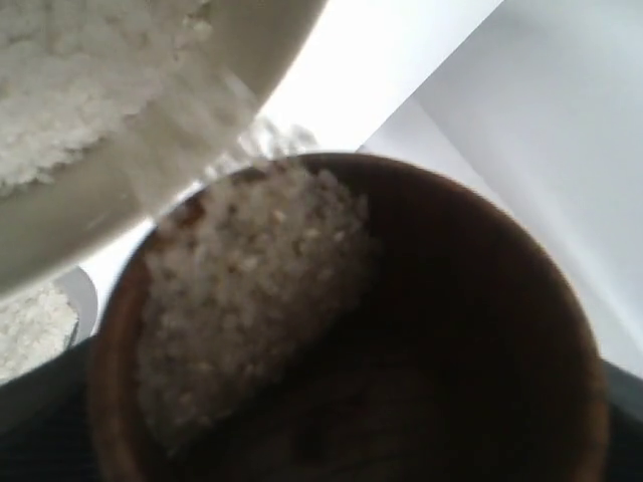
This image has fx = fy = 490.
> Find the distance between the white bowl at column 151, row 171 and the camera. I need it in centimetres. Reply in plain English.
In camera coordinates, the white bowl at column 151, row 171 has a depth of 11.9 centimetres.
> If you measured straight from the white bowl at column 151, row 171 to the spot at pixel column 28, row 257 with a ruler, what would you get? I need it in centimetres. Reply in plain English.
Going straight from the white bowl at column 151, row 171 to the spot at pixel column 28, row 257 covers 3.2 centimetres.
> In the actual world, the spot at pixel column 637, row 114 is how far from the spot at pixel column 96, row 155? I need it in centimetres. Reply in plain English.
distance from the spot at pixel column 637, row 114 to the spot at pixel column 96, row 155 is roughly 53.9 centimetres
> Does the spot at pixel column 96, row 155 or the spot at pixel column 313, row 51 sit farther from the camera? Reply in plain English.
Between the spot at pixel column 96, row 155 and the spot at pixel column 313, row 51, the greater distance from the camera belongs to the spot at pixel column 313, row 51.
> Find the distance between the spot at pixel column 637, row 114 and the camera. I need it in centimetres. Reply in plain English.
The camera sees the spot at pixel column 637, row 114 at a depth of 49.8 centimetres.
> Does the spot at pixel column 304, row 45 appear closer to the camera than the spot at pixel column 34, row 33 in this picture?
No
> What is the direct line distance between the spot at pixel column 229, row 100 and the spot at pixel column 304, row 45? I need it in centimetres. Reply in plain English.
Measured point to point, the spot at pixel column 229, row 100 and the spot at pixel column 304, row 45 are 2.2 centimetres apart.
> the depth at the spot at pixel column 229, row 100? I need it in centimetres. Reply in plain English.
In this image, the depth of the spot at pixel column 229, row 100 is roughly 11.8 centimetres.
